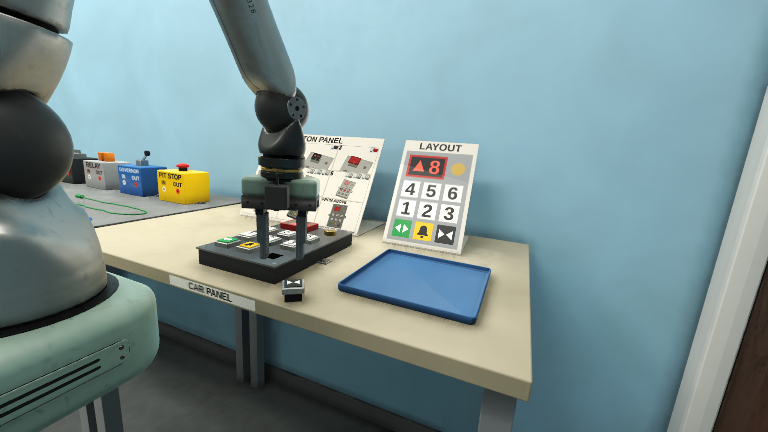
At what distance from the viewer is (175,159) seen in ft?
4.824

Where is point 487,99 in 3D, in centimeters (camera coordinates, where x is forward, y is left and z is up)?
(92.1, -29.1, 32.8)

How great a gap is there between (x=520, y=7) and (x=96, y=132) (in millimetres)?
2001

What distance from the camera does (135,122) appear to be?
1.536 metres

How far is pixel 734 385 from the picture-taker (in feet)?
2.366

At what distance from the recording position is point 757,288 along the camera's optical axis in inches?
26.39

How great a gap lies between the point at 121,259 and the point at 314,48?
848mm

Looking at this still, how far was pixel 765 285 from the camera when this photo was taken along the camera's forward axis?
67.3 cm

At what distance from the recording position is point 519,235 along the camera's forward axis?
0.948m

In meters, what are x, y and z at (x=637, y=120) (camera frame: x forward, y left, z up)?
(0.796, -0.617, 0.232)

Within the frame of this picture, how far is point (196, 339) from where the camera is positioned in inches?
63.41

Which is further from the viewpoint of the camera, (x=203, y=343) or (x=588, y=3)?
(x=203, y=343)

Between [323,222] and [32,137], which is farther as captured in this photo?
[323,222]

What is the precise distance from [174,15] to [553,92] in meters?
1.463

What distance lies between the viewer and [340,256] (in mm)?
724

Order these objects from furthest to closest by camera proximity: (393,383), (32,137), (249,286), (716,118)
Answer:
(393,383) → (716,118) → (249,286) → (32,137)

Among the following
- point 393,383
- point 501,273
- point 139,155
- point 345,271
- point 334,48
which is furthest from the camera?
point 139,155

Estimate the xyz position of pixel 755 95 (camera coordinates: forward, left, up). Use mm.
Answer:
(709, -805, 261)

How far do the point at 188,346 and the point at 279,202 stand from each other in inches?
62.37

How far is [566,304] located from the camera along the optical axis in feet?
3.048

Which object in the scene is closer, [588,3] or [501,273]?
[501,273]

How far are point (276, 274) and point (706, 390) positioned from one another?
3.162 feet

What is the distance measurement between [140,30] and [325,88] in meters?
0.983
